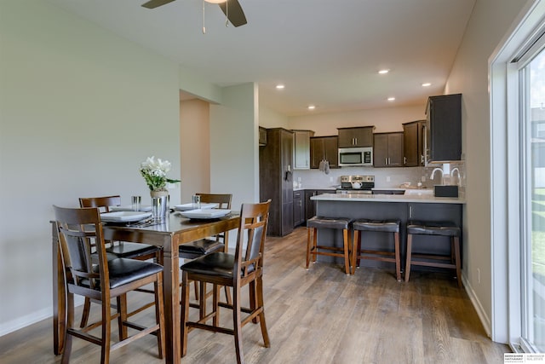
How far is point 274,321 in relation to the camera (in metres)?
2.43

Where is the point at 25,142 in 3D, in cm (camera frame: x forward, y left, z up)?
(243, 203, 32)

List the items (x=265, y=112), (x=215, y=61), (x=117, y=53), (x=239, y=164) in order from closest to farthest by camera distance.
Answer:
(x=117, y=53) → (x=215, y=61) → (x=239, y=164) → (x=265, y=112)

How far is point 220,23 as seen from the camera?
303 cm

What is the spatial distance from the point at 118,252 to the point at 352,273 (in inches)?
102

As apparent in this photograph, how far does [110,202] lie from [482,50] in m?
3.38

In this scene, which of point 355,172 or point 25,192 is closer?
point 25,192

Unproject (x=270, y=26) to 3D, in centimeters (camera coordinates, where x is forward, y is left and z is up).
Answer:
(308, 2, 161)

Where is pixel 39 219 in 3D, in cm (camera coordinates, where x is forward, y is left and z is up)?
(254, 200, -32)

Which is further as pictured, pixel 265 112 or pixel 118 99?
pixel 265 112

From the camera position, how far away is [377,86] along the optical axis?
5.15 meters

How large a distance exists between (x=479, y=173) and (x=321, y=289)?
183cm

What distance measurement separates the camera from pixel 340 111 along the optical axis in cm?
716

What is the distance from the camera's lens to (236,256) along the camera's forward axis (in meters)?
1.79

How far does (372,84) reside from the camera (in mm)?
5047

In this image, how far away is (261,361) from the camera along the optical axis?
1.89 m

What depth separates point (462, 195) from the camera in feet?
11.0

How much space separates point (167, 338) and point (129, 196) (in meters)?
2.13

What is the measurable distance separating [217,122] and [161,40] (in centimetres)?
192

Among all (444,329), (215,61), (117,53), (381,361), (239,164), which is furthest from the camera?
(239,164)

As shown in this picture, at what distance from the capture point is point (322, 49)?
11.9ft

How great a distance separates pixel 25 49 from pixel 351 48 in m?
3.25
